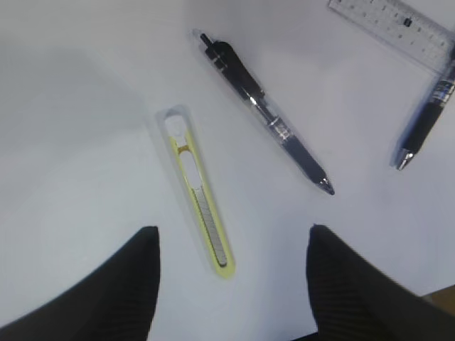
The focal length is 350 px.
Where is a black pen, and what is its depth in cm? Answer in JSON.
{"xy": [220, 52], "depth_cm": 22.9}
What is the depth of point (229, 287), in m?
0.271
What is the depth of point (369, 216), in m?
0.275
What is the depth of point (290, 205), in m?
0.264
